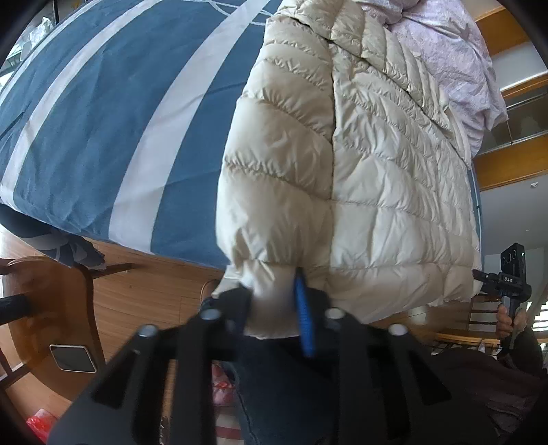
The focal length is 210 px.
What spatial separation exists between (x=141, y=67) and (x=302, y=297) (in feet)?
0.639

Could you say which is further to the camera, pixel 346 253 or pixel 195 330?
pixel 346 253

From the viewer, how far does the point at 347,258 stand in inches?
5.11

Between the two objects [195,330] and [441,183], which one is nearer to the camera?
[195,330]

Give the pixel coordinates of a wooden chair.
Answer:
(51,308)

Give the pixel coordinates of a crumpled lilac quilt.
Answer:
[456, 58]

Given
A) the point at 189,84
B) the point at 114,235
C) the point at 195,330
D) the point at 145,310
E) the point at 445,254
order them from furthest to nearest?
the point at 145,310 → the point at 445,254 → the point at 189,84 → the point at 114,235 → the point at 195,330

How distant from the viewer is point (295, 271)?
0.360 ft

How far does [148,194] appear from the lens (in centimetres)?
10.5

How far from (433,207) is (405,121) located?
4.09 inches

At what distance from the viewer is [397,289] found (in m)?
0.135

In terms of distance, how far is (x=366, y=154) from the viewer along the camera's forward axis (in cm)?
14.6

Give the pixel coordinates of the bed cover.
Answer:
[103, 120]

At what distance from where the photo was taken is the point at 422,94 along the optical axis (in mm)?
218

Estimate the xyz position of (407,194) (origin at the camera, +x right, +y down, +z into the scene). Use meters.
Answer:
(0.119, -0.025, 0.158)

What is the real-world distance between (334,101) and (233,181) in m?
0.114

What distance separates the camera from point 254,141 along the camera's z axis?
0.102m

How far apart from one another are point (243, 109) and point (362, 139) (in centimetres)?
9.7

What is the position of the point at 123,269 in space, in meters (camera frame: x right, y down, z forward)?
(-0.567, 0.177, 0.643)

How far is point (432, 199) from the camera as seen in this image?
0.634 ft
